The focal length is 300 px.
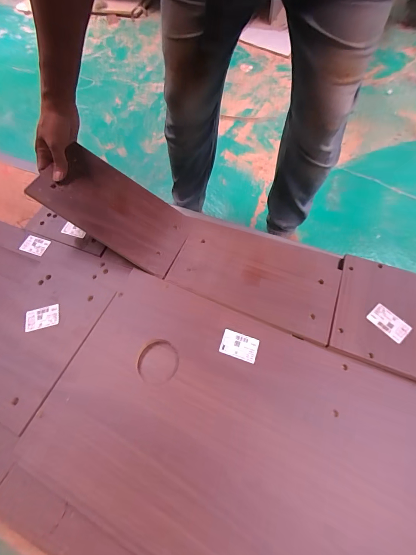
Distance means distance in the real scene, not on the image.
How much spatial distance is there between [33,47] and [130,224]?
78.73 inches

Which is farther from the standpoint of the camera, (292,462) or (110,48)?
(110,48)

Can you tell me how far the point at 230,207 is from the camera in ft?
3.700

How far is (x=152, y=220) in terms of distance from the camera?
62.0cm

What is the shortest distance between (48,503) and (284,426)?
35.6 centimetres

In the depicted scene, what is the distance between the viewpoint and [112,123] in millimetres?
1322

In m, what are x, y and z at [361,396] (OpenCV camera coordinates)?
(0.237, 0.178, 0.514)

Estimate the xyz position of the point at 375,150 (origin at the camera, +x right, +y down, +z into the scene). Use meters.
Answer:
(0.703, -0.542, 1.245)

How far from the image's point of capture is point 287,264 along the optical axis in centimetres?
63.3

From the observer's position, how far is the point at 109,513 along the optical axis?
0.451 m

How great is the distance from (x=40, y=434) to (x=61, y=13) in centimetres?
64.1

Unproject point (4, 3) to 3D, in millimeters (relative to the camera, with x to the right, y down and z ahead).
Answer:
(-1404, -1897, 1790)

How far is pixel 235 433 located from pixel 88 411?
232 mm

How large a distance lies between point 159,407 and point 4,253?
1.564ft

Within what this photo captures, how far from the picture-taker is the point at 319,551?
1.433 feet

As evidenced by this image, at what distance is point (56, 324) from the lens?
56.7 cm

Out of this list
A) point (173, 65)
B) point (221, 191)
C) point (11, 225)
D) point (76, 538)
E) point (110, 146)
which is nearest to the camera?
point (76, 538)

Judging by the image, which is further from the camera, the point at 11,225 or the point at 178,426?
the point at 11,225

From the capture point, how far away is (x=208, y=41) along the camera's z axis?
0.482m

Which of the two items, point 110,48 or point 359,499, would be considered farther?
point 110,48

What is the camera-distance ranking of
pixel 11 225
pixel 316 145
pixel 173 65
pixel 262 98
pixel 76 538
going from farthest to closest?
1. pixel 262 98
2. pixel 11 225
3. pixel 316 145
4. pixel 173 65
5. pixel 76 538

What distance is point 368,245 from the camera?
1.027m

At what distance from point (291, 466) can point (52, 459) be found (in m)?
0.350
